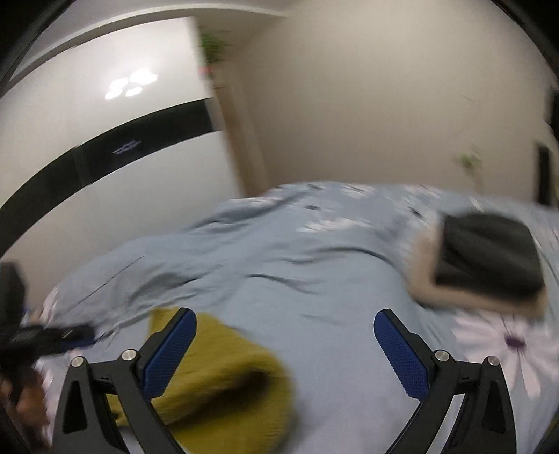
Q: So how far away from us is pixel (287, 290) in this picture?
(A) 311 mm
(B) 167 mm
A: A
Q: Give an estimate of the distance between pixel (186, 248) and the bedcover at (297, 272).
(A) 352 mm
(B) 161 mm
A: A
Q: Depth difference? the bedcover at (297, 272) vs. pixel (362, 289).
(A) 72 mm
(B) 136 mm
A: A
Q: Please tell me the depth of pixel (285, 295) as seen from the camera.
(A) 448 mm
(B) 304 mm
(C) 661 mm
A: B
